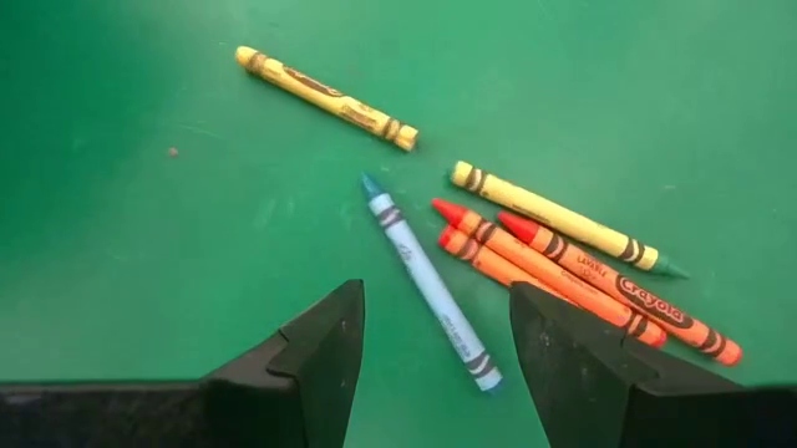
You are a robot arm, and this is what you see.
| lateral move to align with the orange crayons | Right: 4.7 centimeters |
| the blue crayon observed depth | 14.2 centimeters |
